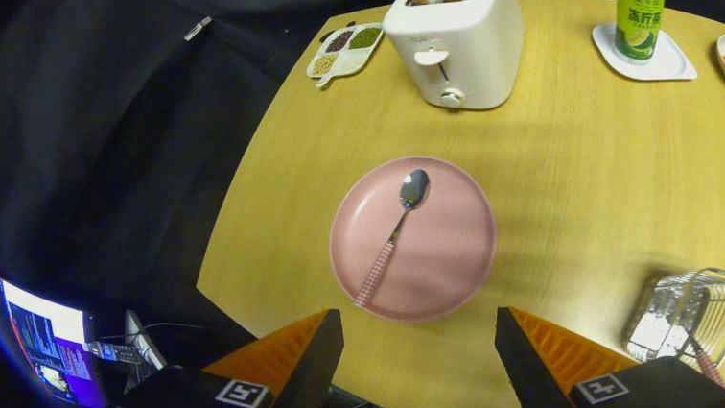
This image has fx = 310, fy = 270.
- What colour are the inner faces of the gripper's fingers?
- They are orange.
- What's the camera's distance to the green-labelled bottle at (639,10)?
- 0.175 m
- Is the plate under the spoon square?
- No, it's round.
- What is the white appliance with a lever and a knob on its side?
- It is a toaster.
